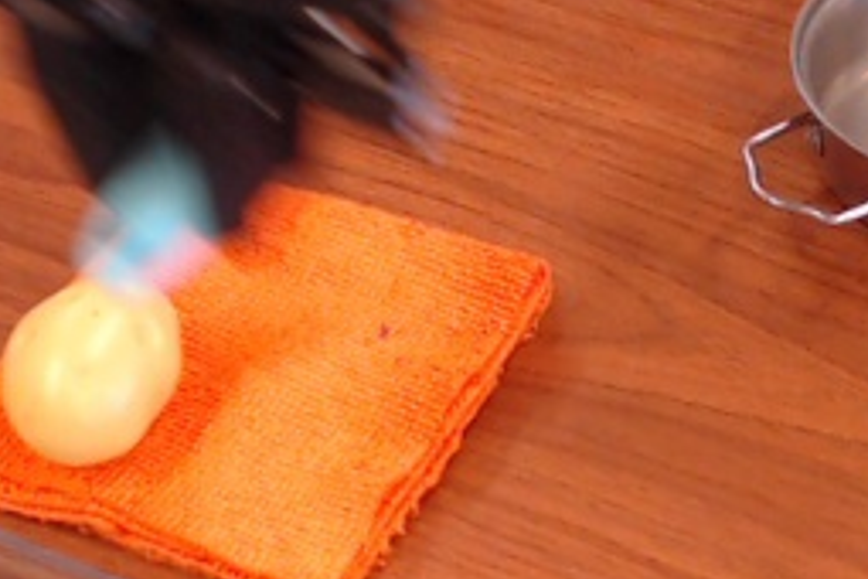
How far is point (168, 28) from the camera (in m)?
0.362
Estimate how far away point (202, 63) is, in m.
0.349
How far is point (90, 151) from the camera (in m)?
0.385
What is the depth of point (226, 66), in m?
0.348
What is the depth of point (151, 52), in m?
0.389
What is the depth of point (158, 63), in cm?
39.3
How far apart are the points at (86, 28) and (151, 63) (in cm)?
2.9
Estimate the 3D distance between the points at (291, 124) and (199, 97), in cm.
3.6
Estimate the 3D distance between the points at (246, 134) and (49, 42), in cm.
3.9
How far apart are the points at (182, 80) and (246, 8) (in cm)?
1.7
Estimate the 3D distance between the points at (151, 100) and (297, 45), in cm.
5.4
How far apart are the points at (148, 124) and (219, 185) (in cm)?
3.2
